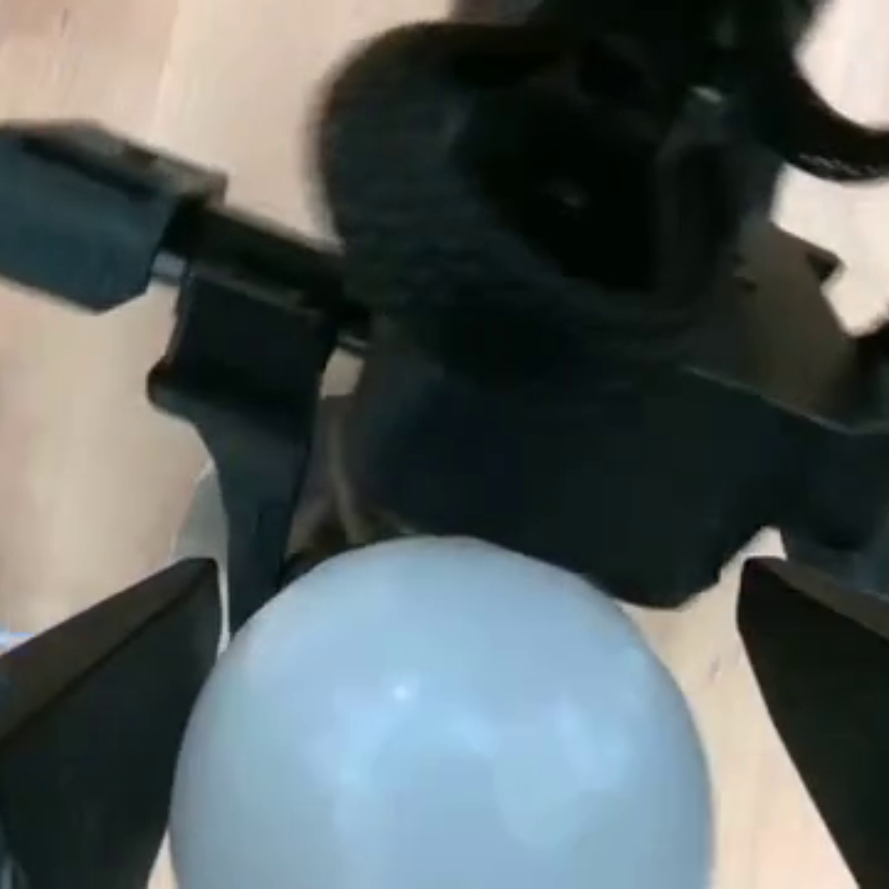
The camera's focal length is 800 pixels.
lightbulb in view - Yep.
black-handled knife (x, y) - Not in frame.
